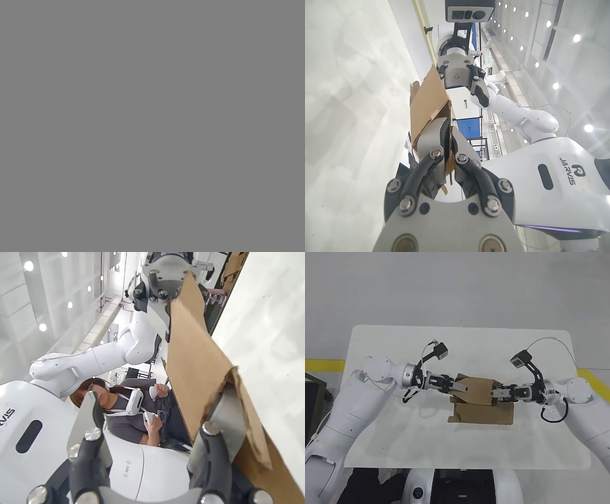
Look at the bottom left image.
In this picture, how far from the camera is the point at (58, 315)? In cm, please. 508.1 centimetres.
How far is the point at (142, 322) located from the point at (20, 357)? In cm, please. 502.1 centimetres.
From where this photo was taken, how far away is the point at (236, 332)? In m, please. 0.477 metres.
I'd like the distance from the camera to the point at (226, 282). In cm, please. 93.0 centimetres.
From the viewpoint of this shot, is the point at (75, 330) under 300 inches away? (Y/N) Y.
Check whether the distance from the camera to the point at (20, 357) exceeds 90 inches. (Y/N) Y.
